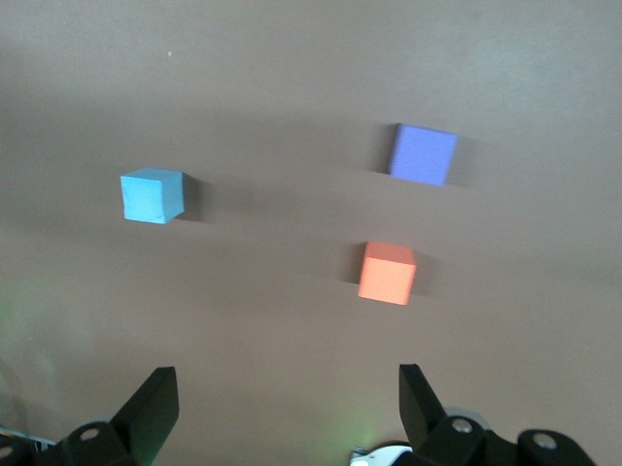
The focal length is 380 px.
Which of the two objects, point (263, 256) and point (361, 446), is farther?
point (361, 446)

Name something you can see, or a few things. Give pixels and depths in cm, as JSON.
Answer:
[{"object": "purple block", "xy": [423, 154], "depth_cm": 42.8}, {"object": "orange block", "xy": [388, 273], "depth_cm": 49.2}, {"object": "blue block", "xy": [152, 194], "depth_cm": 49.7}]

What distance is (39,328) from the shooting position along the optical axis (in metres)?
0.712

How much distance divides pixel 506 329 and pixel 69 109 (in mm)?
722

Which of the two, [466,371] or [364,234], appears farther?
[466,371]

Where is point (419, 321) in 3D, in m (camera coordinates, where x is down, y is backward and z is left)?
(0.135, -0.578, -0.163)

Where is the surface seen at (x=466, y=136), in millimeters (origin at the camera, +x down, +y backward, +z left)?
(-124, -471, -193)

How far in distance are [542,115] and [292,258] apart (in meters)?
0.378

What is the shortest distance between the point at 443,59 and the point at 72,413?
0.950 meters

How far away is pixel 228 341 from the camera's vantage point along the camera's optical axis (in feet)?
2.128

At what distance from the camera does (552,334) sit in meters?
0.550

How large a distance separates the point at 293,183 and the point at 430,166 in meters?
0.190

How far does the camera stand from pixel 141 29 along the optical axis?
0.486 metres

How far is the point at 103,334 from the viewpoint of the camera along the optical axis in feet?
2.267

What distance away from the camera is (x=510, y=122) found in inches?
18.01

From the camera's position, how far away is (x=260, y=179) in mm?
534

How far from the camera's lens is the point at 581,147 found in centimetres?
45.5

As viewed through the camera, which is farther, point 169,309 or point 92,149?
point 169,309
